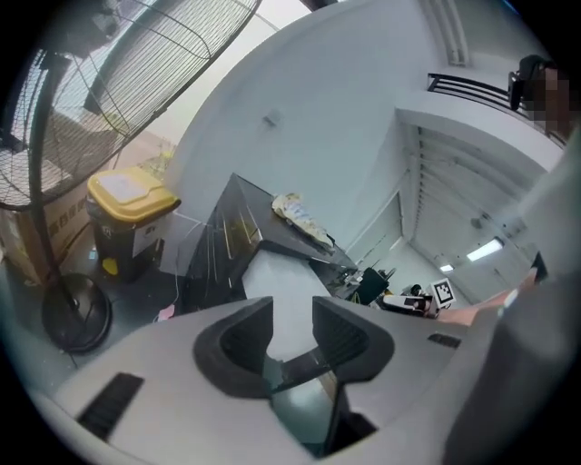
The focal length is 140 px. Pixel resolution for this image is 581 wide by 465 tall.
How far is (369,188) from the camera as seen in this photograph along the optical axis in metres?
1.511

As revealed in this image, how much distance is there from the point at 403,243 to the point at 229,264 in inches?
248.65

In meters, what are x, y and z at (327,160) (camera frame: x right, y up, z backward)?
(0.300, 0.590, -1.023)

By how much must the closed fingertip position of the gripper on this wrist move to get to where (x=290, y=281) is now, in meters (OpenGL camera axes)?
(-0.009, -0.045, -0.151)

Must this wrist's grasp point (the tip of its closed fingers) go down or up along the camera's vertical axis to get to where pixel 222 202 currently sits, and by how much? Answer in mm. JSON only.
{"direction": "up", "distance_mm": 181}

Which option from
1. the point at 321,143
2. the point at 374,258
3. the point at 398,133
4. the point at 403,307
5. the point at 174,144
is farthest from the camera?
the point at 374,258

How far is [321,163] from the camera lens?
3.353ft

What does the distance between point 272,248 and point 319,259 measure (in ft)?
0.509

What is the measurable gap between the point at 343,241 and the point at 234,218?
6.195 feet

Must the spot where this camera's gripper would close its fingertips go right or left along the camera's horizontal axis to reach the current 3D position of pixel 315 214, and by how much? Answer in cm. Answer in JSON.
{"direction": "right", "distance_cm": 23.9}

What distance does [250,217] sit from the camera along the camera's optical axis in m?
0.298

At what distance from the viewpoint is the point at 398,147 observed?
52.20 inches

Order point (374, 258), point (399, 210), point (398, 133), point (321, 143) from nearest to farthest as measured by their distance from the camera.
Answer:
point (321, 143), point (398, 133), point (399, 210), point (374, 258)

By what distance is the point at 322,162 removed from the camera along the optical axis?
101.5 centimetres

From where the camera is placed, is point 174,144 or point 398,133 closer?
point 174,144

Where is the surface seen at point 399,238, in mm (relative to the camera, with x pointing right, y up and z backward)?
(4292, -238, -4539)

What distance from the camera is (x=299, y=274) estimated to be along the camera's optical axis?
301mm

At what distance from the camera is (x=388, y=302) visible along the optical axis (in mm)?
259

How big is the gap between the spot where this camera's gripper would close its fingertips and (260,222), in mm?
207

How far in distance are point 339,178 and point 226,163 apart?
3.169ft

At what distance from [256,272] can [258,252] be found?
38mm

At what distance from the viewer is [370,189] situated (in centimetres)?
154.5

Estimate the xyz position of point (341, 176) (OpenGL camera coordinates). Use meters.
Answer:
(0.485, 0.529, -1.199)

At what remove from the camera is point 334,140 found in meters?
0.937

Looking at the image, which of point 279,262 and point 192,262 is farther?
point 192,262

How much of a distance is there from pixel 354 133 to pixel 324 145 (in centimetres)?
34.4
